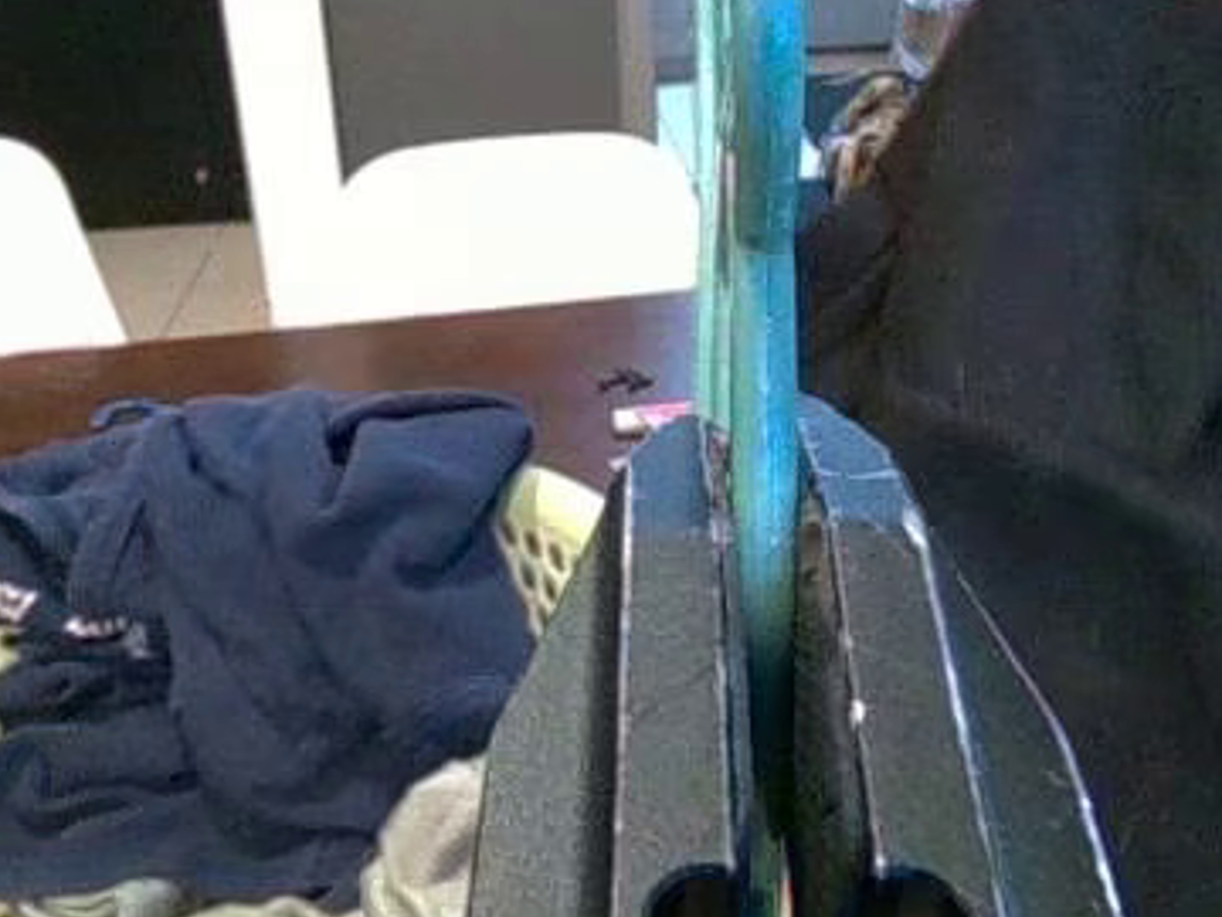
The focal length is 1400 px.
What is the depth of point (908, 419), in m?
0.238
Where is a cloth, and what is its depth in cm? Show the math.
Pixel: (259, 596)
Endpoints: (207, 897), (212, 401)
Apparent span = sqrt((212 - 207)^2 + (897 - 401)^2) = 496 px
Physical span: about 16.2 cm
Distance = focal length * physical span / apparent span = 1400 * 16.2 / 496 = 45.7 cm
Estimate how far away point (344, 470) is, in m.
0.446
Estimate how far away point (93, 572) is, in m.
0.435
